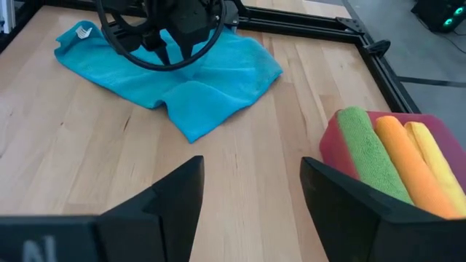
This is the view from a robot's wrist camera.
Question for the scene: gripper goes 0.3 m ahead in its facing direction — is the green roll located at (371, 156) still beyond it?
No.
From the TCP, which is closer: the yellow roll located at (437, 164) or the orange roll located at (408, 164)?
orange roll
what sideways move puts the gripper in line with the green roll located at (371, 156)? Use m. Number only. Use signs: + is right.
0.166
